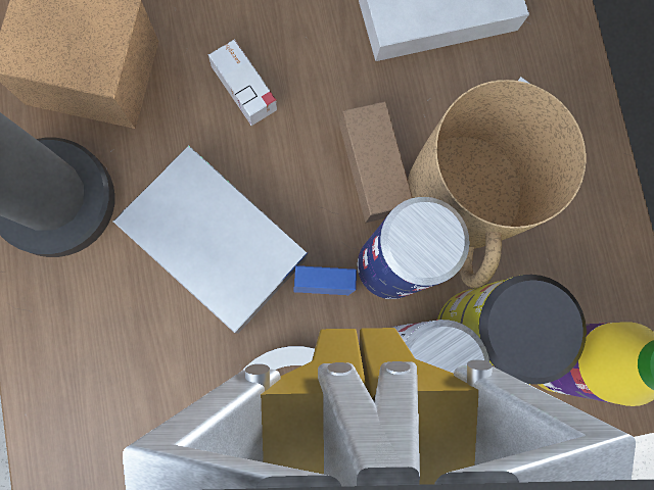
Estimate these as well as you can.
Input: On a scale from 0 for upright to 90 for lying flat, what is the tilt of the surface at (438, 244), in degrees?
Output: 90°.
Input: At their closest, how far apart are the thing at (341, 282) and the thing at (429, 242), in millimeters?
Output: 7 mm.
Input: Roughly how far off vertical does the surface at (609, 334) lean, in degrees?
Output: 20°.
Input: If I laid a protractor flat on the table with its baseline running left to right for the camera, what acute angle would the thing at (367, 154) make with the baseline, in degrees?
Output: 76°.
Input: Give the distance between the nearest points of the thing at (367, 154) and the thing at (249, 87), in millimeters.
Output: 52 mm.
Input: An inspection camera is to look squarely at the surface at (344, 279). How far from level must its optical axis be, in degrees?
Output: 90°.
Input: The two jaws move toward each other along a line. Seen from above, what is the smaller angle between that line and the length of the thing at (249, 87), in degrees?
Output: 57°.
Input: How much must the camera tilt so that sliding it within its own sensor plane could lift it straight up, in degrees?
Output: 81°.
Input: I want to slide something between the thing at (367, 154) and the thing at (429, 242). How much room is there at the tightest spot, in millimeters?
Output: 11 mm.
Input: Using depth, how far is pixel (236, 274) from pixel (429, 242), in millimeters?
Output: 153 mm.
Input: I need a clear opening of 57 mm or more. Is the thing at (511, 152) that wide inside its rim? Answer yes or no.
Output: Yes.
